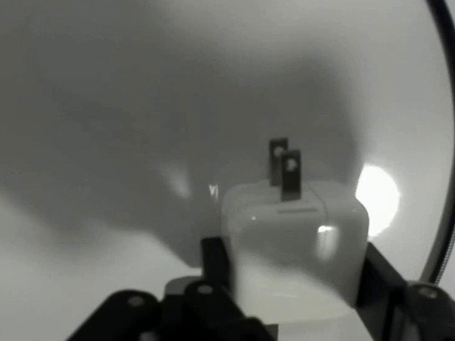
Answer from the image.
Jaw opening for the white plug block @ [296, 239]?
About 4.6 centimetres.
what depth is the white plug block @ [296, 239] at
About 15.0 centimetres.
